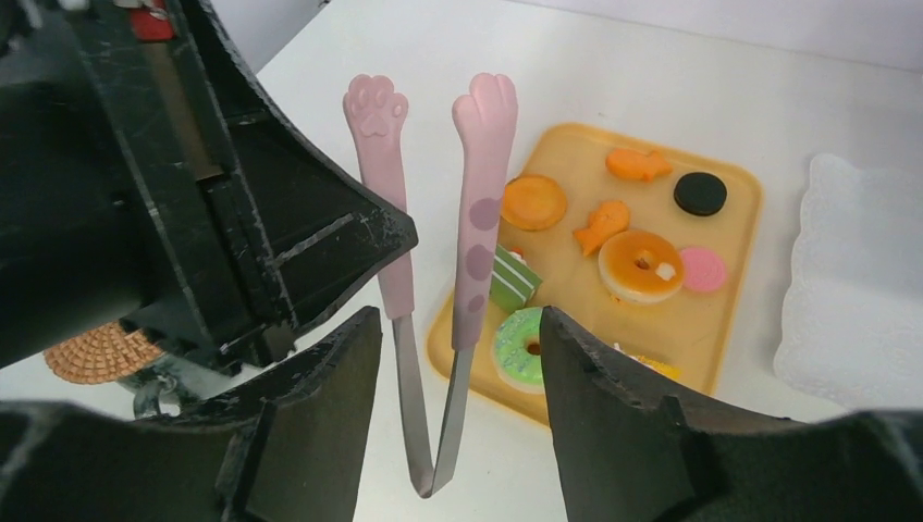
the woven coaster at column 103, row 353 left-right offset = 0.250 m to the left
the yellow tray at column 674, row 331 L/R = right
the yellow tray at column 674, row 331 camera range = 0.385 m
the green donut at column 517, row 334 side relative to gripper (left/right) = right
